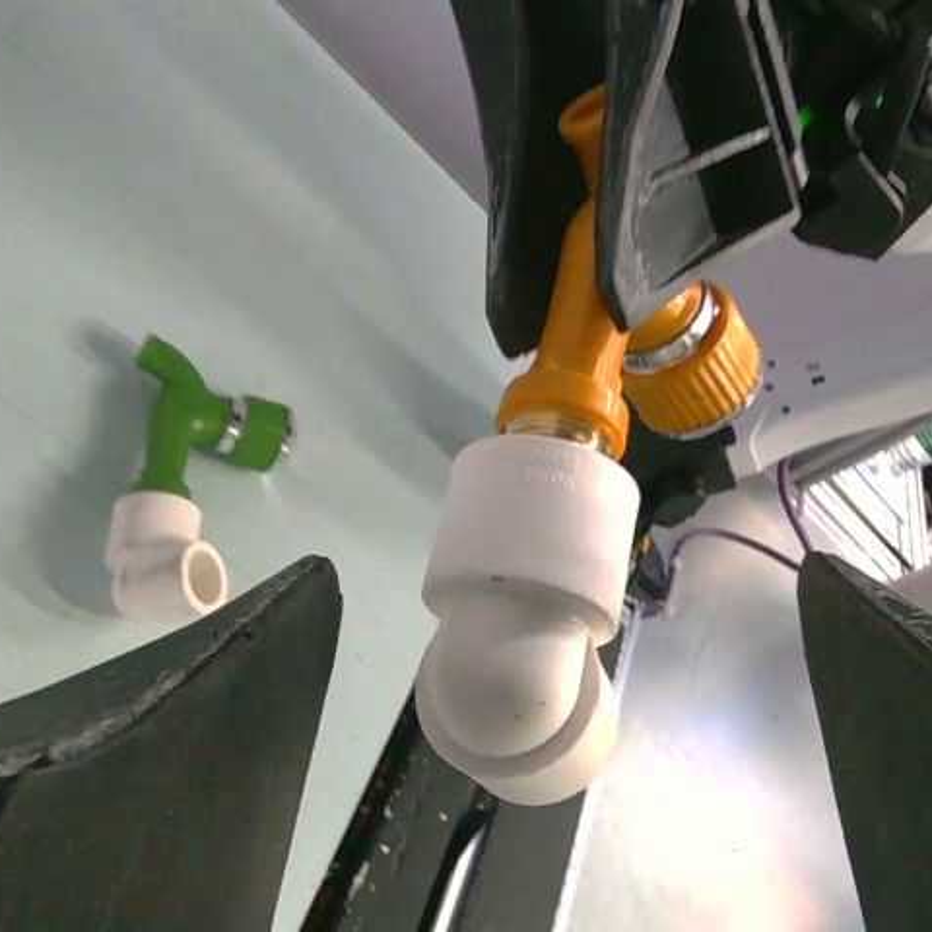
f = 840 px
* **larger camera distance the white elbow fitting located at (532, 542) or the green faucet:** The green faucet.
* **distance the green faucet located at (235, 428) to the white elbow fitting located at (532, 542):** 13 inches.
